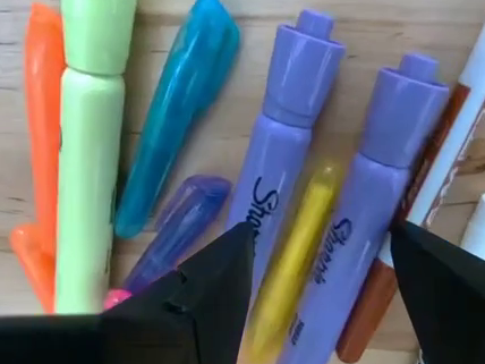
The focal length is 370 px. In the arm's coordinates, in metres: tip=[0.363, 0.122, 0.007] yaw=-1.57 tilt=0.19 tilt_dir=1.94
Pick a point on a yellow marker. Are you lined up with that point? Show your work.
Yellow marker: at (274, 310)
Spot straight below the gripper: (327, 232)
Error right in the picture ≈ -0.016 m
Error up in the picture ≈ -0.034 m
Picture right, in the arm's axes = (cos(yaw), sin(yaw)) = (cos(-1.57), sin(-1.57)) = (0.001, -1.000)
Picture up, in the arm's axes = (-sin(yaw), cos(yaw)) = (1.000, 0.001)
Move = error right · picture right + error up · picture up = -0.016 · (0.001, -1.000) + (-0.034) · (1.000, 0.001) = (-0.034, 0.016) m
Goal = tip + move = (0.363, 0.122) + (-0.034, 0.016) = (0.329, 0.138) m
Distance to move = √((-0.034)² + 0.016²) = 0.038 m
Lined up (within 0.02 m)? 0.038 ≥ 0.02, so no
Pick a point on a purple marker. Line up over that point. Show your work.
Purple marker: at (306, 57)
Spot straight below the gripper: (327, 232)
Error right in the picture ≈ -0.007 m
Error up in the picture ≈ 0.050 m
Picture right, in the arm's axes = (cos(yaw), sin(yaw)) = (cos(-1.57), sin(-1.57)) = (0.001, -1.000)
Picture up, in the arm's axes = (-sin(yaw), cos(yaw)) = (1.000, 0.001)
Move = error right · picture right + error up · picture up = -0.007 · (0.001, -1.000) + 0.050 · (1.000, 0.001) = (0.050, 0.007) m
Goal = tip + move = (0.363, 0.122) + (0.050, 0.007) = (0.413, 0.129) m
Distance to move = √(0.050² + 0.007²) = 0.050 m
Already lined up (within 0.02 m)? 0.050 ≥ 0.02, so no
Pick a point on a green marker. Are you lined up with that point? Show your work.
Green marker: at (98, 0)
Spot straight below the gripper: (327, 232)
Error right in the picture ≈ -0.062 m
Error up in the picture ≈ 0.064 m
Picture right, in the arm's axes = (cos(yaw), sin(yaw)) = (cos(-1.57), sin(-1.57)) = (0.001, -1.000)
Picture up, in the arm's axes = (-sin(yaw), cos(yaw)) = (1.000, 0.001)
Move = error right · picture right + error up · picture up = -0.062 · (0.001, -1.000) + 0.064 · (1.000, 0.001) = (0.064, 0.062) m
Goal = tip + move = (0.363, 0.122) + (0.064, 0.062) = (0.427, 0.184) m
Distance to move = √(0.064² + 0.062²) = 0.089 m
Lined up (within 0.02 m)? 0.089 ≥ 0.02, so no
